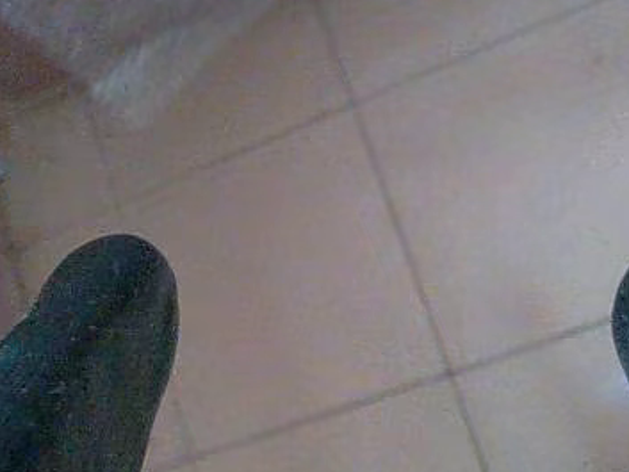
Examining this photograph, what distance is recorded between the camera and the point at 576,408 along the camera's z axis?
2.142 feet

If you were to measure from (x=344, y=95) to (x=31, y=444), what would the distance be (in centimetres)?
70.9

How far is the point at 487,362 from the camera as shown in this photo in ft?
2.232

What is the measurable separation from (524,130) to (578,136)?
0.051 m

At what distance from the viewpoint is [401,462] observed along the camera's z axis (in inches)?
27.45

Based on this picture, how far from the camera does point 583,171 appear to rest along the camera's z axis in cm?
67.4

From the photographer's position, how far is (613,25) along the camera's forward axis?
0.679 metres

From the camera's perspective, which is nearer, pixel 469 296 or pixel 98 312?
pixel 98 312

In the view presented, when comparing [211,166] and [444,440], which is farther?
[211,166]

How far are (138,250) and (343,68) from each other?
0.681 meters

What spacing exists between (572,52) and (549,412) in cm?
34.7

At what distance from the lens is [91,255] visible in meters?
0.095

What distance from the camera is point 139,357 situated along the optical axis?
0.089 meters

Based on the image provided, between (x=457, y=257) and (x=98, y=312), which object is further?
(x=457, y=257)

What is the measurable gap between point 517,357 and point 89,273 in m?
0.633

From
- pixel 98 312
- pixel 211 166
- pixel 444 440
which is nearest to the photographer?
pixel 98 312

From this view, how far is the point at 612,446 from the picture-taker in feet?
2.102

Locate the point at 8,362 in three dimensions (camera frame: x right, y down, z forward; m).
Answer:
(-0.030, 0.012, 0.072)

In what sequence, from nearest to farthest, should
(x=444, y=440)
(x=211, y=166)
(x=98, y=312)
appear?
(x=98, y=312), (x=444, y=440), (x=211, y=166)

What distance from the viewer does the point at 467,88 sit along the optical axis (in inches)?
28.07

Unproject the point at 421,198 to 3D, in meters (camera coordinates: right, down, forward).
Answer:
(0.108, -0.037, 0.716)

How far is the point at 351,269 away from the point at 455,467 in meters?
0.218

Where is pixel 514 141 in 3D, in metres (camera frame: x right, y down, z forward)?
(0.196, -0.093, 0.695)
